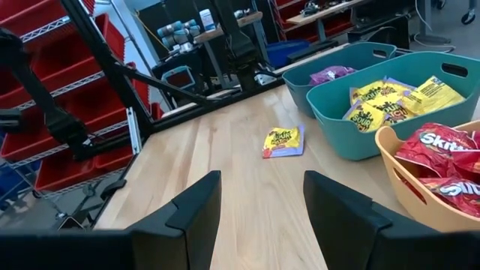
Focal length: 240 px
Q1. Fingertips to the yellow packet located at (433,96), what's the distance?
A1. about 34.2 centimetres

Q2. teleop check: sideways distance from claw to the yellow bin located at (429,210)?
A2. right 13.7 centimetres

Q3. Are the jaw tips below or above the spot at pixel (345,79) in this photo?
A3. below

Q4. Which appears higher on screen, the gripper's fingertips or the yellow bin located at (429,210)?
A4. the gripper's fingertips

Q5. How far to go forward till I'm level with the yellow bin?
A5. about 6.0 centimetres

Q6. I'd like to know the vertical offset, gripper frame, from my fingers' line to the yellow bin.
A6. down 6.5 centimetres

